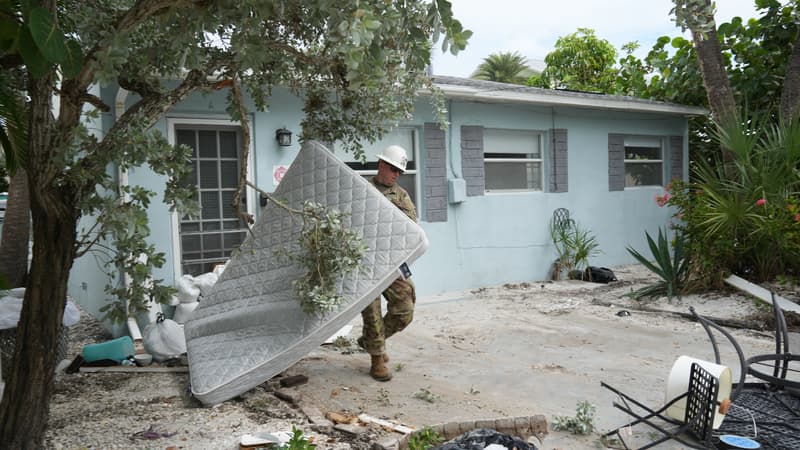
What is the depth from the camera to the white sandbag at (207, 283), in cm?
652.3
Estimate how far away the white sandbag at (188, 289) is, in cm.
638.7
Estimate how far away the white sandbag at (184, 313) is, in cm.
632.0
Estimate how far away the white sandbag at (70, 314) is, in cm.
502.9
